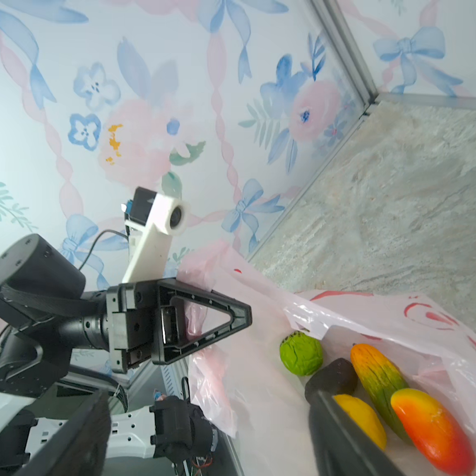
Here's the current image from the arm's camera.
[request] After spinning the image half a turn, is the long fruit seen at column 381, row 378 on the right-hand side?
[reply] No
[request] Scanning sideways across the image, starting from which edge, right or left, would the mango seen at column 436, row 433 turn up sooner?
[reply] Right
